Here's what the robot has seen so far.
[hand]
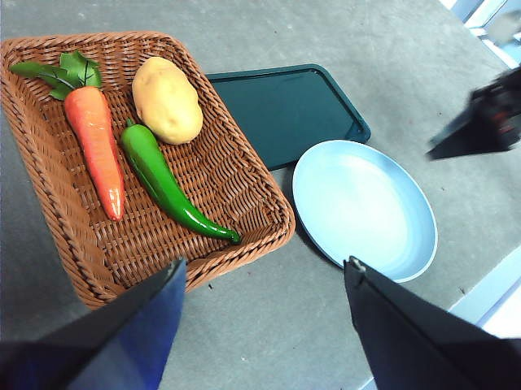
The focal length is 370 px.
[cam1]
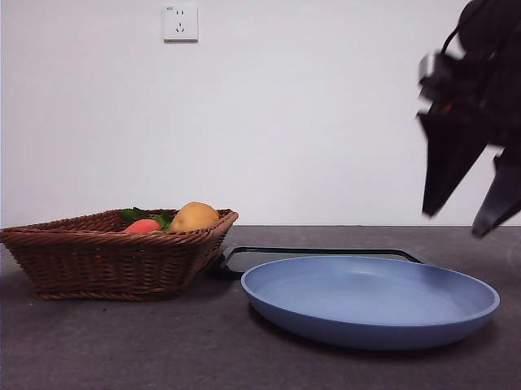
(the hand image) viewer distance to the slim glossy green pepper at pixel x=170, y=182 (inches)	14
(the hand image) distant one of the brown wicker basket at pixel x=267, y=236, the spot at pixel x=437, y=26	spot at pixel x=437, y=26
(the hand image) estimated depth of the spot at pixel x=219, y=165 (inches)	16
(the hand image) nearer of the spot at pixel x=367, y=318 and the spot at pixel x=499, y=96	spot at pixel x=367, y=318
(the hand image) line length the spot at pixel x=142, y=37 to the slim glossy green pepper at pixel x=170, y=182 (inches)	7
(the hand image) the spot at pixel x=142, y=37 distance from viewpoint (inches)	16
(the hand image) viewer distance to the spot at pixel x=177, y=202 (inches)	14
